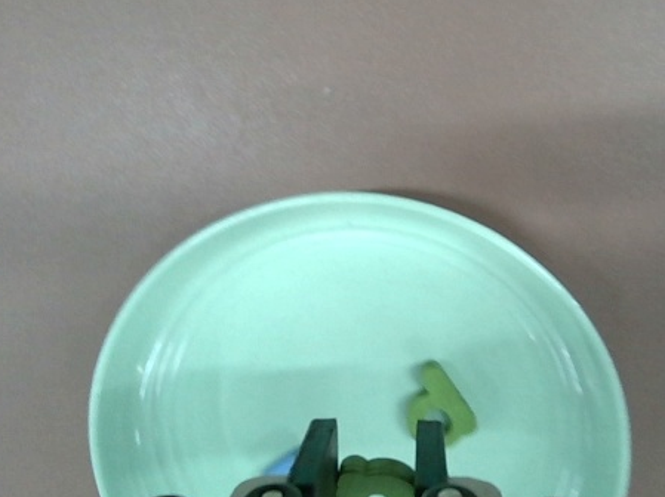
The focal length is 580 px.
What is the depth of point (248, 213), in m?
0.192
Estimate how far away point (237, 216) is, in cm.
19.3
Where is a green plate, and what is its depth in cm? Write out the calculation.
Pixel: (302, 309)
Edges: (101, 351), (610, 361)
Size in the image = sqrt((610 - 101)**2 + (361 - 351)**2) = 509 px
Actual size ~ 17.9 cm
Depth = focal length * actual size / size in the image = 580 * 17.9 / 509 = 20.4 cm
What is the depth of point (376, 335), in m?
0.222
